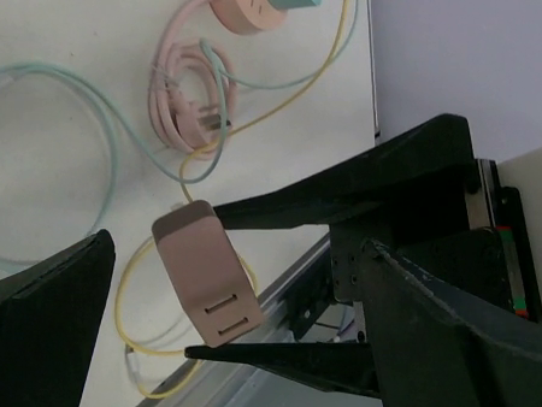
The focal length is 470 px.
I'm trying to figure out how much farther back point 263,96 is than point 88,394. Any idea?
Looks like 14.3 cm.
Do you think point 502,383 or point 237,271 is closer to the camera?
Point 502,383 is in front.
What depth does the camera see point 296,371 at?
That's 18.1 cm.
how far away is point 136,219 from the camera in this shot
35.8 cm.
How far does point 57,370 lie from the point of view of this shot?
10.7 cm from the camera.
